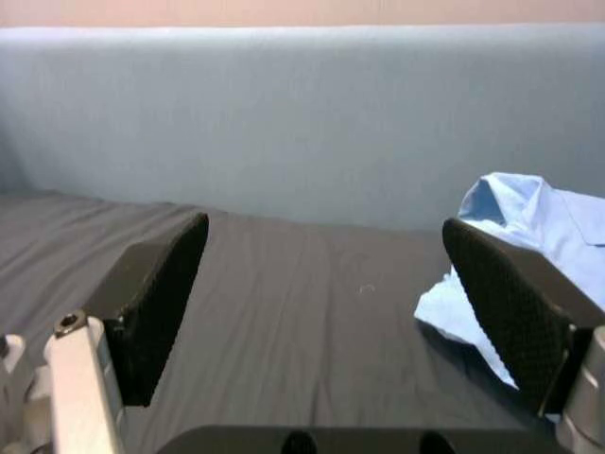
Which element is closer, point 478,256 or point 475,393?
point 478,256

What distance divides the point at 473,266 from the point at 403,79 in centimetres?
69.5

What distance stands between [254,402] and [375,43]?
63.2 centimetres

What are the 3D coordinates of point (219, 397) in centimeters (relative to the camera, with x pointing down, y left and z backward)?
(15.7, 9.9, -38.3)

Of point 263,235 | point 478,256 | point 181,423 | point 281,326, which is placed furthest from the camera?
point 263,235

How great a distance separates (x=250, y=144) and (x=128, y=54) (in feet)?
1.26

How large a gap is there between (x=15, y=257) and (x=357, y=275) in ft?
2.19

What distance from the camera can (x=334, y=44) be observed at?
0.73m

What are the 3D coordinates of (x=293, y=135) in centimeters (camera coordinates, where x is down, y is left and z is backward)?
(-18.3, 1.6, -81.1)

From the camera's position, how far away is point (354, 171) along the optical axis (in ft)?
2.64

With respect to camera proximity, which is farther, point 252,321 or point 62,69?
point 62,69

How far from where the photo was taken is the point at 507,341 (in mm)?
95

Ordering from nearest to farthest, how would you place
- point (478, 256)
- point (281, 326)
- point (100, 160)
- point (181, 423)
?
point (478, 256), point (181, 423), point (281, 326), point (100, 160)

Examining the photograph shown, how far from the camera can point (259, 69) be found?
0.78 m

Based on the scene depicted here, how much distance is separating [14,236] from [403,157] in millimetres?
904

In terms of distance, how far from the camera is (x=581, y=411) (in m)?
0.07

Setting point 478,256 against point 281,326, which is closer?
point 478,256

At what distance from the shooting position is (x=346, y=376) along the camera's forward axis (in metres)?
0.41

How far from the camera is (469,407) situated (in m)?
0.38

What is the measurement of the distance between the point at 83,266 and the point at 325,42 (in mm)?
630

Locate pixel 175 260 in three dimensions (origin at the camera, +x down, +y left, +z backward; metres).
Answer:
(0.008, 0.041, -0.102)

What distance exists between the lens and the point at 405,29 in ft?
2.34

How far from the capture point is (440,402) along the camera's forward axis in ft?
1.26
